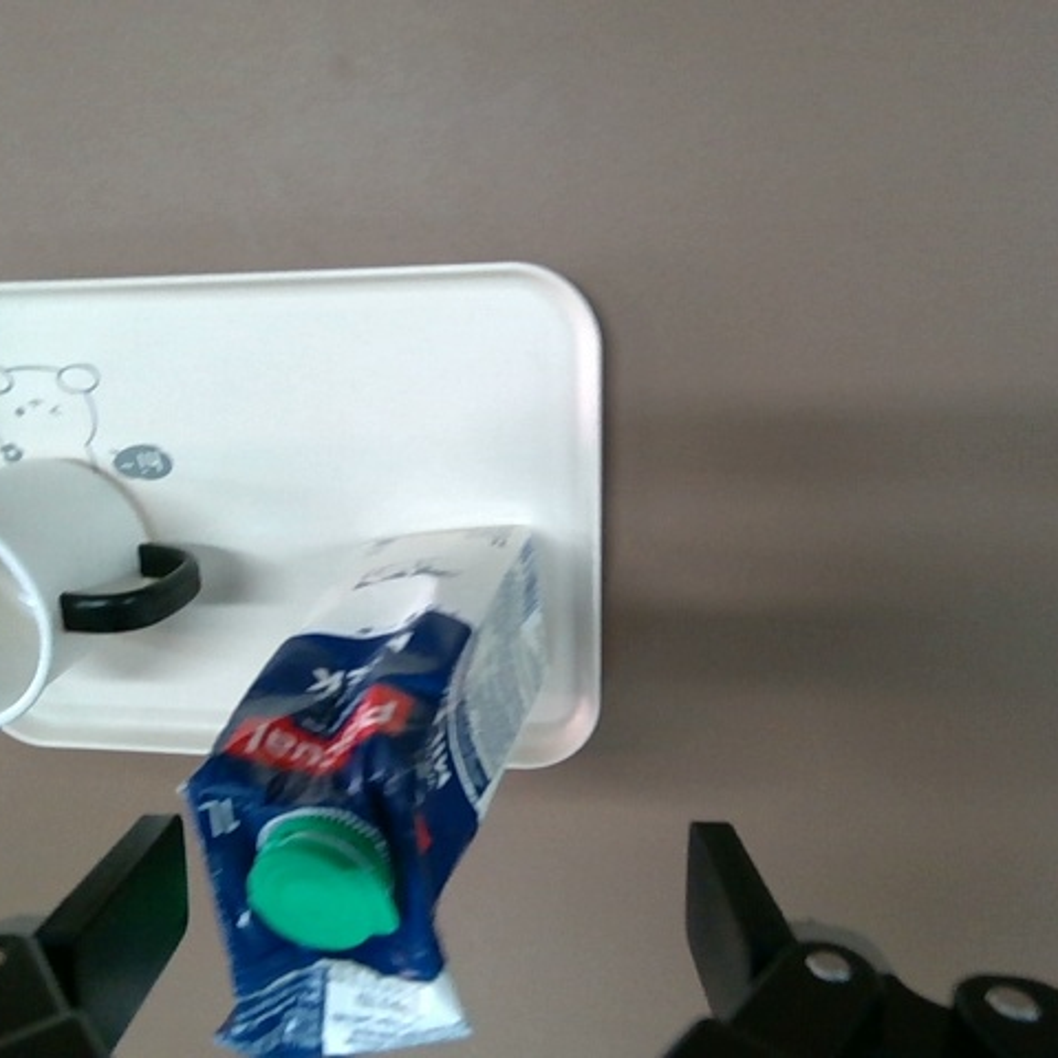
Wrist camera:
Q: Would you mind estimating how wide the green cap is? Give it in cm.
A: 3.3 centimetres
